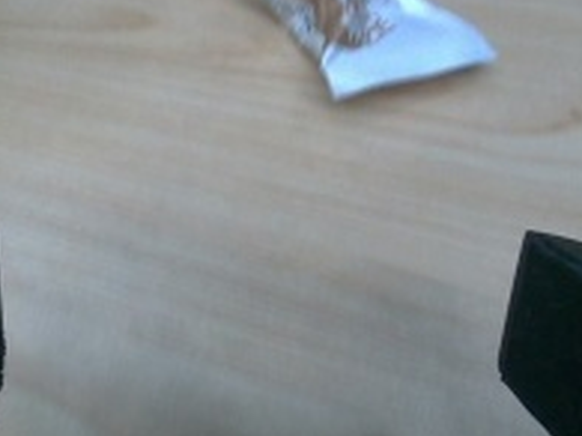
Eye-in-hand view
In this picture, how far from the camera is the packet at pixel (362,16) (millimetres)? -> around 172 millimetres
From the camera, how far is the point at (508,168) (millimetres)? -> around 165 millimetres
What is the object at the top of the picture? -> It is a mostly white packet with brown printing on it.
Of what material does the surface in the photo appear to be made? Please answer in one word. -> Wood
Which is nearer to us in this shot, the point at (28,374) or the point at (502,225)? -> the point at (28,374)
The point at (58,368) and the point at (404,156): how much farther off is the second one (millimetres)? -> around 42 millimetres
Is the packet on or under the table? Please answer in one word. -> On
